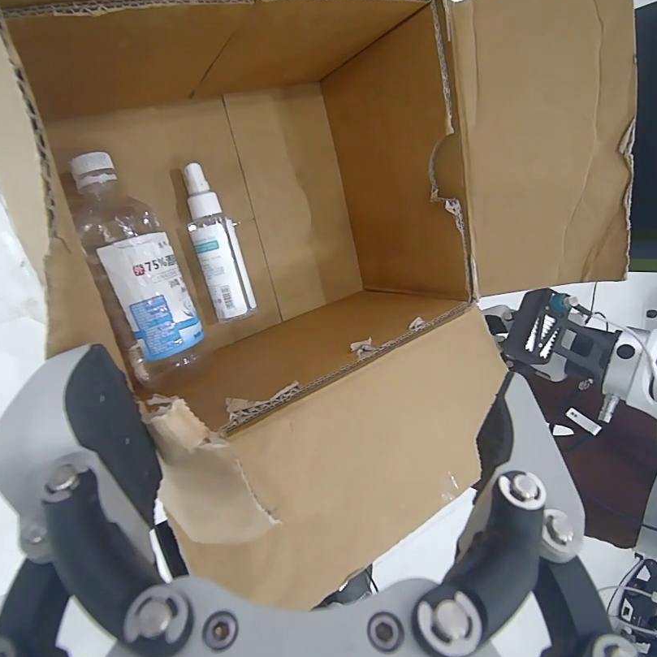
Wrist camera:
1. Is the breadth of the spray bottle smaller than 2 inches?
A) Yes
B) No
A)
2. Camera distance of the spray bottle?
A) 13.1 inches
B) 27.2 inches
A)
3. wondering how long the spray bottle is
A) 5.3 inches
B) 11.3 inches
A)
